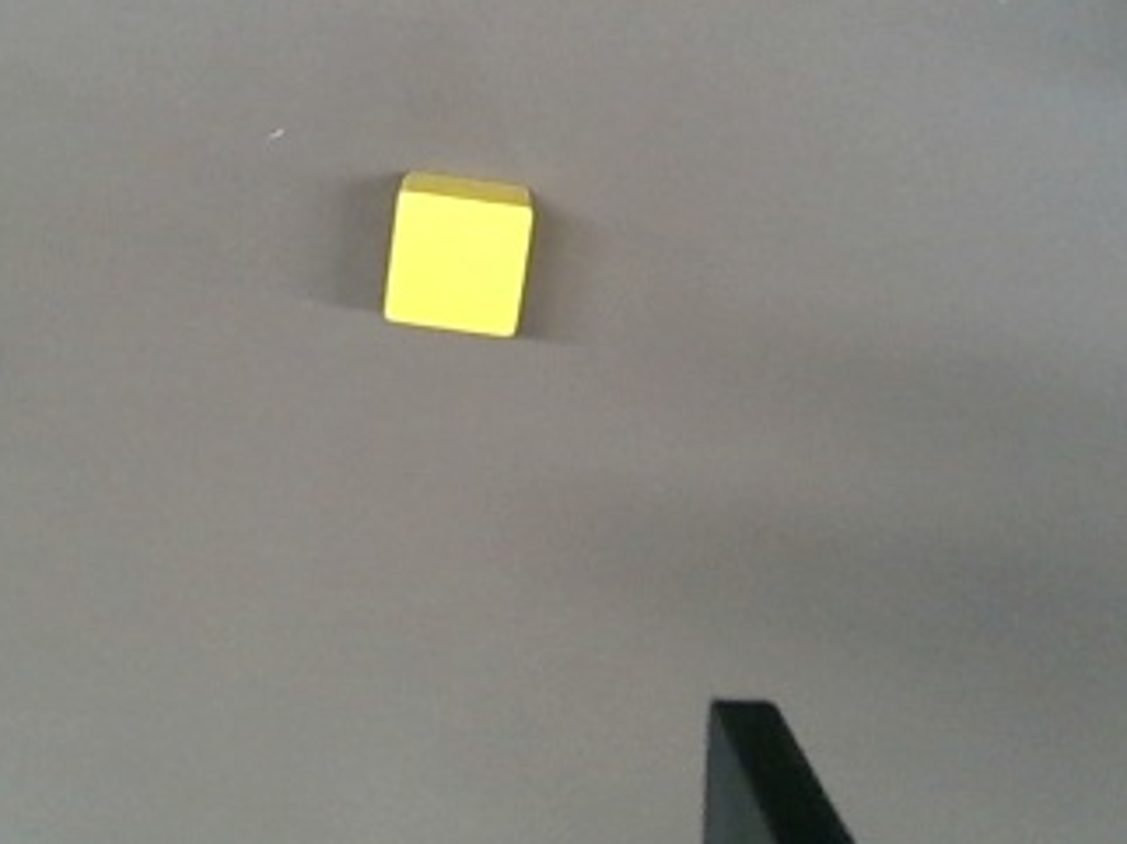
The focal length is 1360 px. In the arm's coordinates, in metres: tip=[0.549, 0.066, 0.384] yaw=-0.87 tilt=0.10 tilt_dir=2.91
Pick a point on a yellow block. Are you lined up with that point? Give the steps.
Yellow block: pixel (460, 232)
Where the gripper would land: (446, 240)
Offset right in the image ≈ 0.005 m
Offset up in the image ≈ 0.003 m
Image right, in the arm's axes = (cos(yaw), sin(yaw)) = (cos(-0.87), sin(-0.87)) = (0.645, -0.764)
Image up, in the arm's axes = (-sin(yaw), cos(yaw)) = (0.764, 0.645)
Move = offset right × image right + offset up × image up = 0.005 × (0.645, -0.764) + 0.003 × (0.764, 0.645) = (0.006, -0.002) m
Goal = tip + move = (0.549, 0.066) + (0.006, -0.002) = (0.555, 0.064) m
Length of the move = √(0.006² + (-0.002)²) = 0.006 m
Lined up (within 0.02 m)? 0.006 < 0.02, so yes
